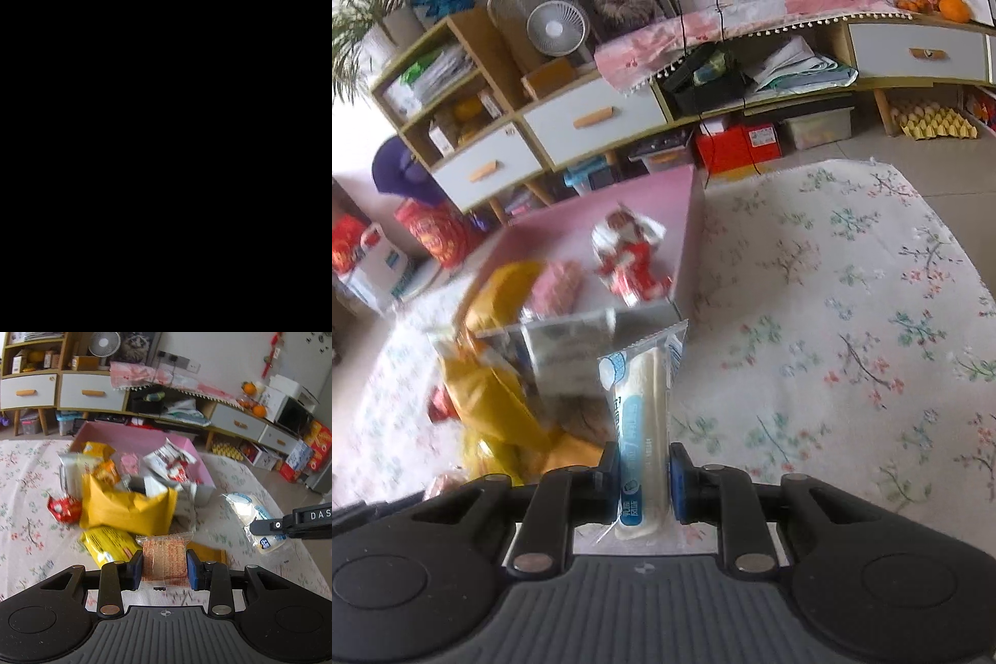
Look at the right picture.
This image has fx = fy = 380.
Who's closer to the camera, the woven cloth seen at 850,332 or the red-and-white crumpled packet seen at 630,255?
the woven cloth
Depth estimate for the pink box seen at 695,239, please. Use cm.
about 32.0 cm
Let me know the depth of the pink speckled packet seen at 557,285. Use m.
about 0.346 m
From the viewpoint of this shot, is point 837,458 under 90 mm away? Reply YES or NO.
NO
